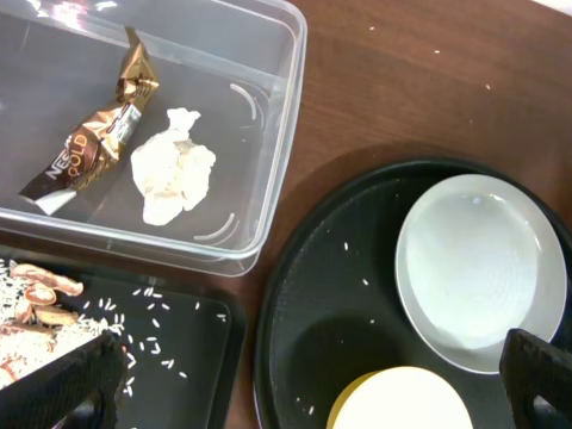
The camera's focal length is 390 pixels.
Relative to the jaws, the side-to-side position of the black tray at (335,331) is 17 millimeters to the right.
The lateral move that lines the hand up with the wrapper at (97,141) is 168 millimeters to the left.
The distance from the camera to the wrapper at (97,141) is 294 millimeters.
